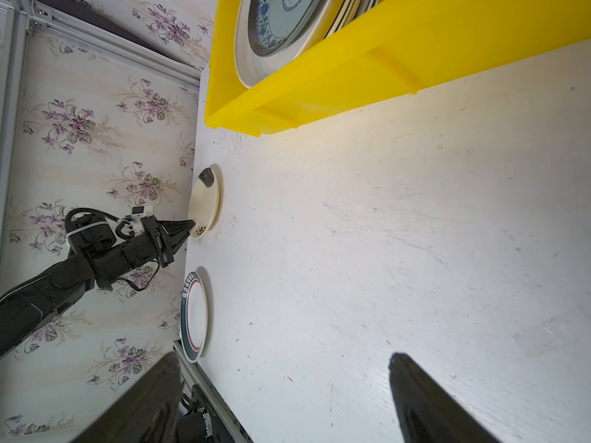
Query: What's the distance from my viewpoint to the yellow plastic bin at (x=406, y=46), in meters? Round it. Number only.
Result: 0.15
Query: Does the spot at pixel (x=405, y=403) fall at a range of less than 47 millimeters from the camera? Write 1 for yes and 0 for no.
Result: 0
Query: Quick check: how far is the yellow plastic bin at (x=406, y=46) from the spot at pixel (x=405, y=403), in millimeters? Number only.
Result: 164
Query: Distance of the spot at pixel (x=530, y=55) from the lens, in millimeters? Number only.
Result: 158
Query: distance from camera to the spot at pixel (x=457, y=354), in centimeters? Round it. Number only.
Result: 18
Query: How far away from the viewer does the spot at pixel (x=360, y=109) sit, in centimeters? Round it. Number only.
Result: 26
